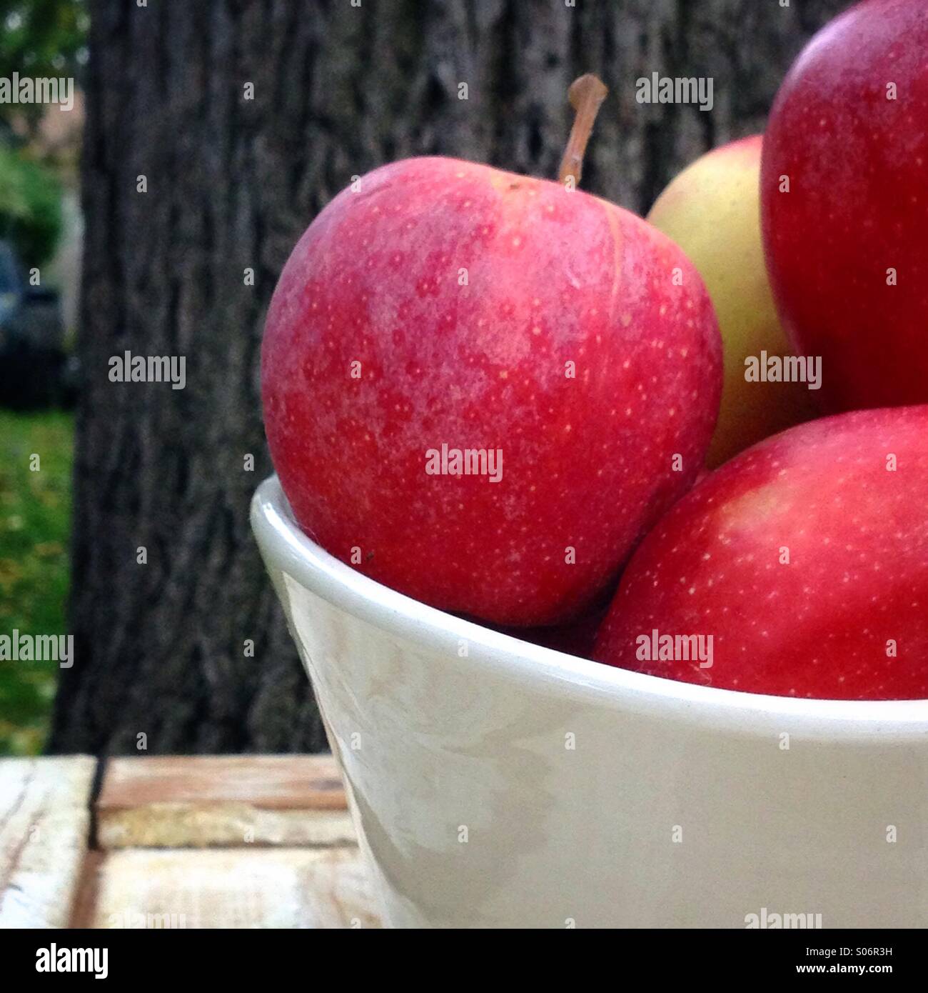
(1) Give the depth of the red apple located at (488,378) relative to the camera.
Solution: 278 millimeters
(2) Camera-to-apple stem range?
Solution: 323 millimeters
(3) Is it more than 600 millimeters from the camera to the point at (737,357)?
Solution: no
(4) Give me the direct distance from the red apple located at (488,378) to the apple stem located at (582,122).
Solution: 67 millimeters
(5) Find the distance between the point at (772,367) and the point at (380,603).
Solution: 99 millimeters
(6) For the point at (772,367) and the point at (370,607), whose distance to the camera is larger?
Solution: the point at (772,367)
